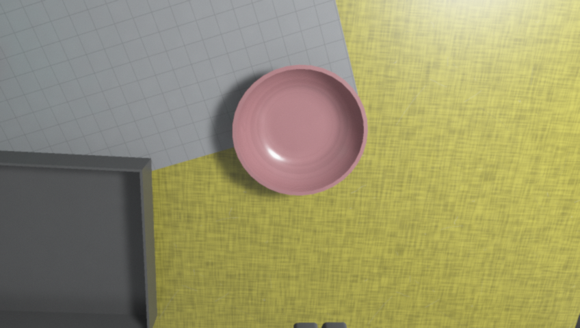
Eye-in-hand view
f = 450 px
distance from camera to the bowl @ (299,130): 37.4 centimeters
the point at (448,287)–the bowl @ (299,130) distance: 21.6 centimeters
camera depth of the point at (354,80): 36.5 centimeters
